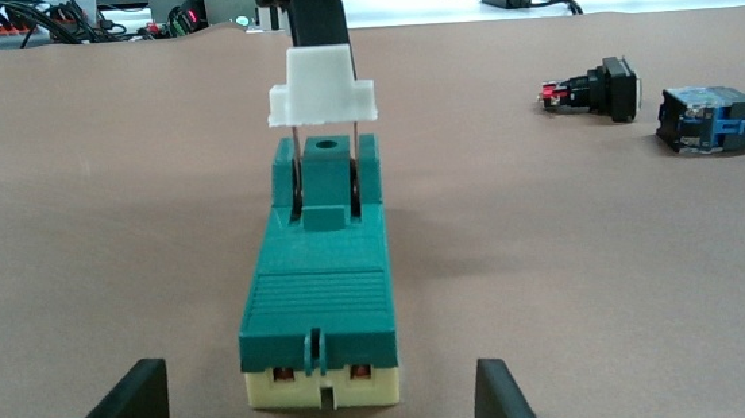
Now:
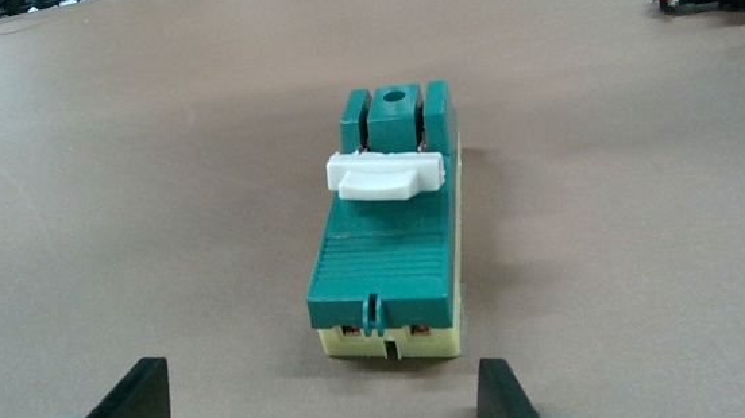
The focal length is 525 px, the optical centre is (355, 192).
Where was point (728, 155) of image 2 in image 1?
[619, 223]
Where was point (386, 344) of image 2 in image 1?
[322, 391]
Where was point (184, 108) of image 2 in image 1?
[78, 159]
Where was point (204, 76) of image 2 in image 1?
[102, 131]
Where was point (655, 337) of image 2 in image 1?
[587, 377]
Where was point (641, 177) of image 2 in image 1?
[551, 238]
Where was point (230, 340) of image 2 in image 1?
hidden
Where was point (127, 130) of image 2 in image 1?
[6, 176]
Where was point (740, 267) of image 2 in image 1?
[647, 314]
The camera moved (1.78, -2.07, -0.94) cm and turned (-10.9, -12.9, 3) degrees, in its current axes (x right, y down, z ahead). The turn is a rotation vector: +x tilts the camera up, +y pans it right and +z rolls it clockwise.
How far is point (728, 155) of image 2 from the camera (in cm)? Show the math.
Match in image 1: (619, 223)
Lens distortion: small
Without the rotation = (619, 223) rotated by (10.9, 12.9, -3) degrees = (792, 99)
Disparity in x = 792 - 728 = 64 px
Pixels from centre = 792 - 355 = 437 px
Depth = (focal length · move right - pixels from centre · move ahead) / disparity = (525 · 1.78 - 437 · (-0.94)) / 64 = (934.5 - (-410.78)) / 64 = 1345.28 / 64 = 21.0 cm
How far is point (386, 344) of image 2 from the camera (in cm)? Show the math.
Match in image 1: (322, 391)
Lens distortion: small
Without the rotation = (322, 391) rotated by (10.9, 12.9, -3) degrees = (448, 283)
Disparity in x = 448 - 386 = 62 px
Pixels from centre = 448 - 355 = 93 px
Depth = (focal length · move right - pixels from centre · move ahead) / disparity = (525 · 1.78 - 93 · (-0.94)) / 62 = (934.5 - (-87.42)) / 62 = 1021.92 / 62 = 16.5 cm
